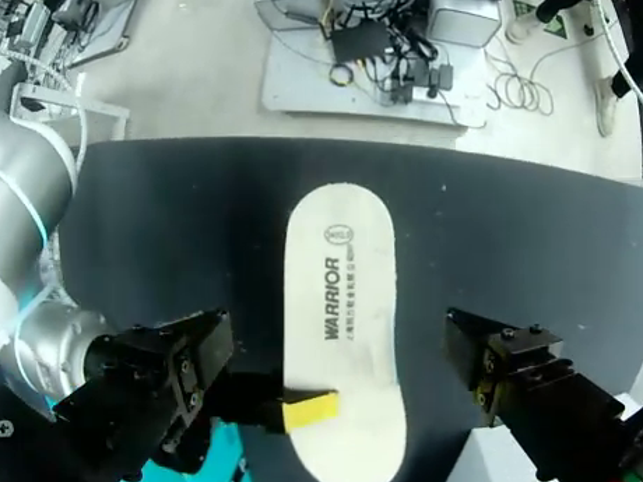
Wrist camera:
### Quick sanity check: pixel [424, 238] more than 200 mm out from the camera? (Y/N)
Y.

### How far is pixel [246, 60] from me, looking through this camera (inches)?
40 in.

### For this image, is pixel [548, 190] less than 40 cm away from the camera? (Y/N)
Y.

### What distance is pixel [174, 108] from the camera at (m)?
1.09 m.

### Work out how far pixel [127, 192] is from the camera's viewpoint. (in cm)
37 cm.

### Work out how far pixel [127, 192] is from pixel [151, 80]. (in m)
1.13 m.

